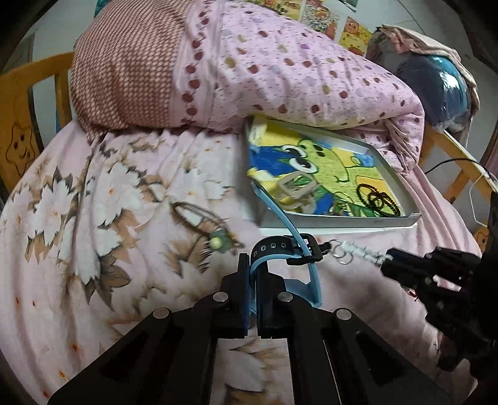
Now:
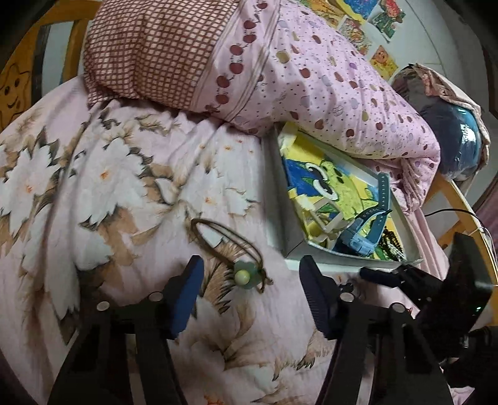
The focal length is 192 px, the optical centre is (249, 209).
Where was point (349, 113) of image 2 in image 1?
[307, 91]
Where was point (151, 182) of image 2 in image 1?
[145, 188]
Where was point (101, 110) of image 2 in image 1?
[100, 144]
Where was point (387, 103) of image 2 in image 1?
[348, 71]
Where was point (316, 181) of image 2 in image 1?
[293, 159]
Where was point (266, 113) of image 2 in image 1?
[232, 113]
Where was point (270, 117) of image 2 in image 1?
[238, 115]
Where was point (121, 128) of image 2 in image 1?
[118, 154]
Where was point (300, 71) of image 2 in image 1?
[249, 68]
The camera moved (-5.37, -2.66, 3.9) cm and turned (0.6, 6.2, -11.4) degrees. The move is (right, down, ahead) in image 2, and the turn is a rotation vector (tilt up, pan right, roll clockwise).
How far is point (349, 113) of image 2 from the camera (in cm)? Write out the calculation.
In image 1: (307, 91)
Lens distortion: too large to triangulate
Estimated depth ≈ 25.8 cm
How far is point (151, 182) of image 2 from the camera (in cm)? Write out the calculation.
In image 1: (145, 188)
Lens distortion: too large to triangulate
Estimated depth ≈ 16.6 cm
